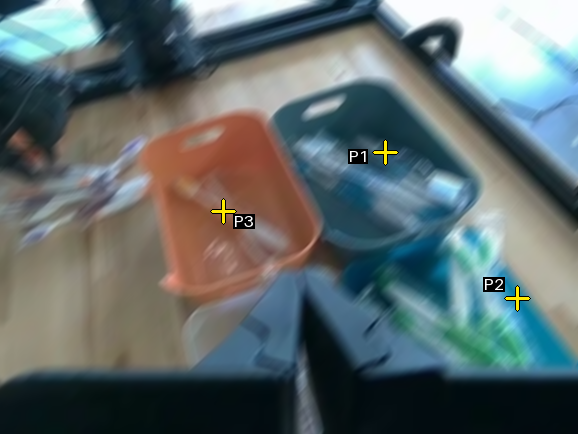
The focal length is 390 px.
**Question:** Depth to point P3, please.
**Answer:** About 430 mm.

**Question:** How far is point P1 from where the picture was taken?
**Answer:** Maybe 434 mm.

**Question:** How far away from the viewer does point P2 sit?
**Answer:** Around 304 mm.

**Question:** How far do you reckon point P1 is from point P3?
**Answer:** It comes to 190 mm.

